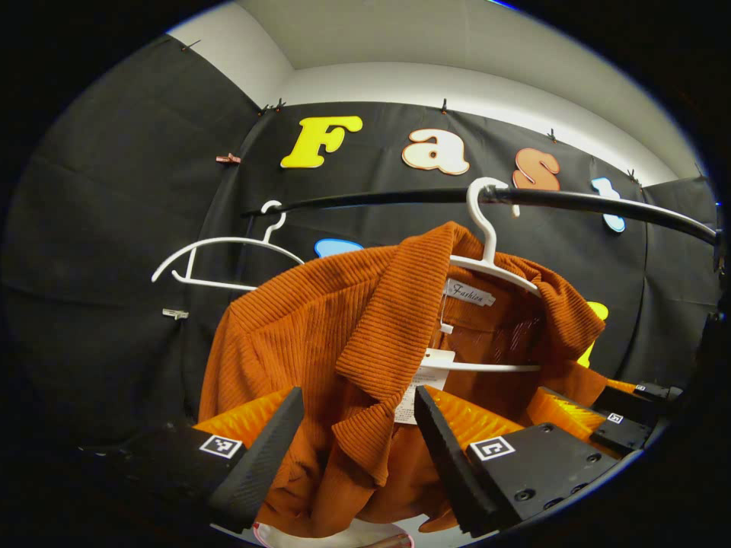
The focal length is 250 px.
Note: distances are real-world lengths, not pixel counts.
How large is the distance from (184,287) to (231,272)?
0.761ft

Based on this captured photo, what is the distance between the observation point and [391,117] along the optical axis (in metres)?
0.775

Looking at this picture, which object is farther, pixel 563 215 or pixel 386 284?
pixel 563 215

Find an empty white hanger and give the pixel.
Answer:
(217, 255)

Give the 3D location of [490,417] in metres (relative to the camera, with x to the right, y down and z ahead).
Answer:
(0.064, 0.082, 0.091)

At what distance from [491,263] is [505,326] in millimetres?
77

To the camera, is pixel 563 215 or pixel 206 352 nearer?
pixel 563 215

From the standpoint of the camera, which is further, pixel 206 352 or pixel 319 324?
pixel 206 352

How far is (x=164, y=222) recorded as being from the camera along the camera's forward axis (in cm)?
63.1

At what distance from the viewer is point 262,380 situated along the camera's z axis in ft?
0.462

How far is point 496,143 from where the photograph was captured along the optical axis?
26.93 inches

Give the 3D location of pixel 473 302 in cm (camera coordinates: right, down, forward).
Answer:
(8.8, 2.6, 18.4)

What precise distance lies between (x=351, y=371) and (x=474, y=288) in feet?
0.381

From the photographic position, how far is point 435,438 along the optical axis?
8.9 cm

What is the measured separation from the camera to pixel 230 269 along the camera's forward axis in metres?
0.835

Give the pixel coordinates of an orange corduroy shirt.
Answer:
[331,335]

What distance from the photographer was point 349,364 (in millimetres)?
144

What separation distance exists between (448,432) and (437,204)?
2.352 ft

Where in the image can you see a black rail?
[597,201]

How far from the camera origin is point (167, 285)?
27.34 inches
